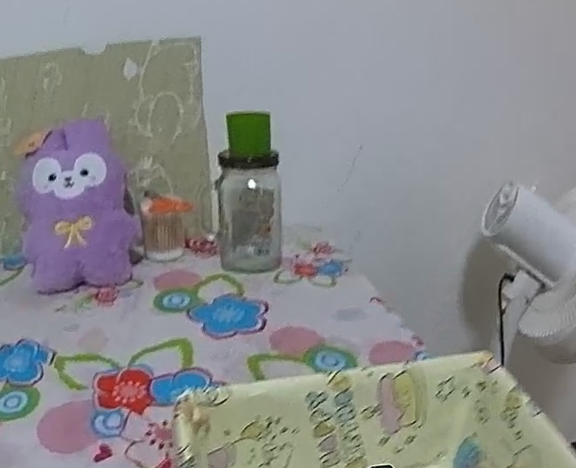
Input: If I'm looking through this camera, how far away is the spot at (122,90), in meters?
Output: It's roughly 0.678 meters from the lens.
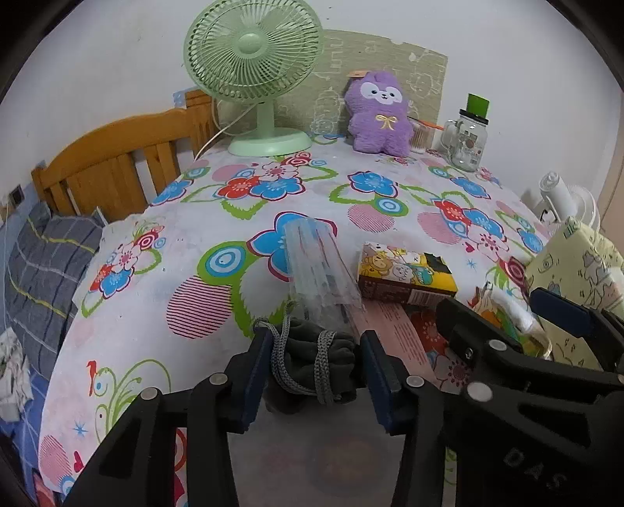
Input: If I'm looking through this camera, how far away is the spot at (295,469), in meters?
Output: It's roughly 0.098 meters from the lens.
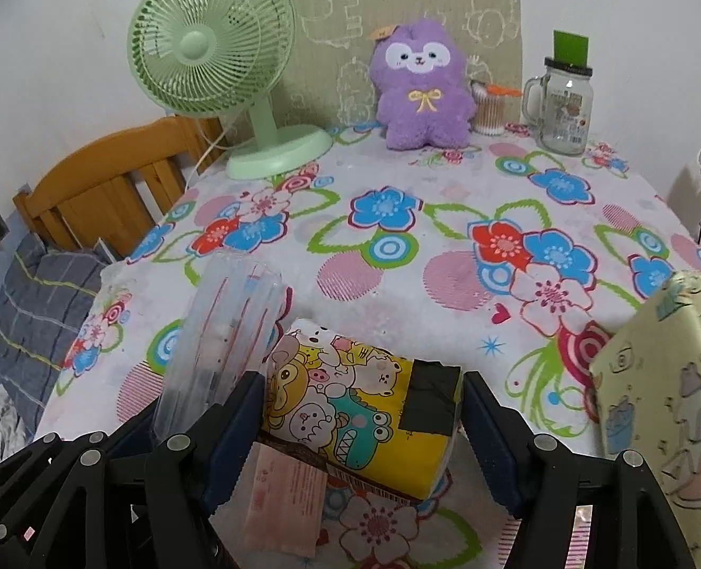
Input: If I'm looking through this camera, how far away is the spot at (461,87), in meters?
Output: It's roughly 0.379 meters from the lens.
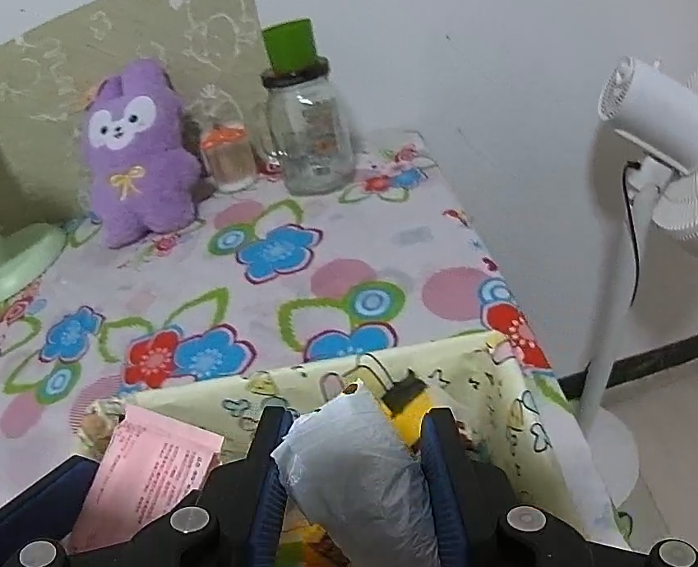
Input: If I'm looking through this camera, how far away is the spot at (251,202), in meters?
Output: It's roughly 0.573 meters from the lens.
